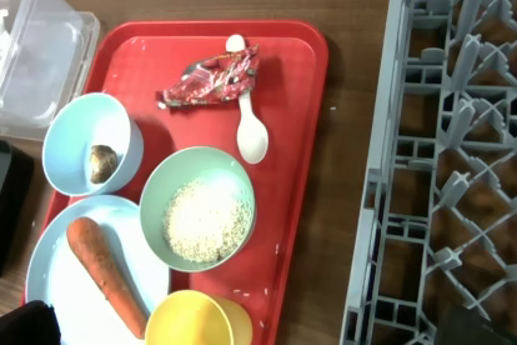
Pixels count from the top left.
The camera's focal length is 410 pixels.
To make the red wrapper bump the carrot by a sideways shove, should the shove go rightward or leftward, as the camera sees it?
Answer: Leftward
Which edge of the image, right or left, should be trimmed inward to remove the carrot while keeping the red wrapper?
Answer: Left
